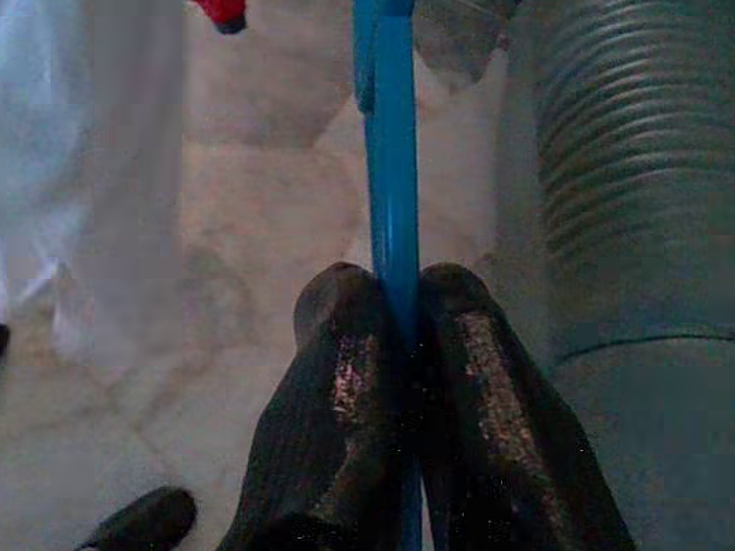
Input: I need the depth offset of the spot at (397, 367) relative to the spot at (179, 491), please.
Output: -53 cm
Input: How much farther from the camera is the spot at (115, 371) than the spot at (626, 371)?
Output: 23 cm
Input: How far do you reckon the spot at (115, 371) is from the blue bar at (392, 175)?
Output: 65 cm
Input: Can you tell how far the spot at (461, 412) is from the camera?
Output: 6 cm
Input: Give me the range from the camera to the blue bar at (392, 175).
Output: 9 cm
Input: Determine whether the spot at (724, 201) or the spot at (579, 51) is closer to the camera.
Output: the spot at (724, 201)
